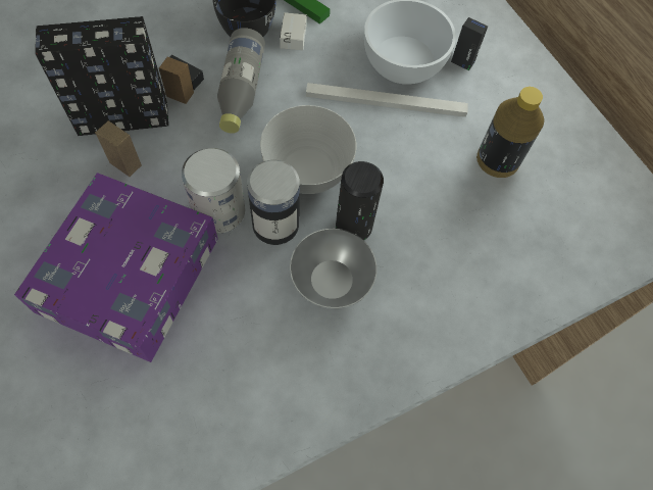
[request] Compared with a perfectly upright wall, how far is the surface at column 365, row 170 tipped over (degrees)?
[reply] 90
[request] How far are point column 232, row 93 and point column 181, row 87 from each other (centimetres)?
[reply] 8.2
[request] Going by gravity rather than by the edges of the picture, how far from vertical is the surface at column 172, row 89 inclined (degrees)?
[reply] 0
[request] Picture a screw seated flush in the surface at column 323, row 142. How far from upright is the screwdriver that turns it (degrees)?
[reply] 53
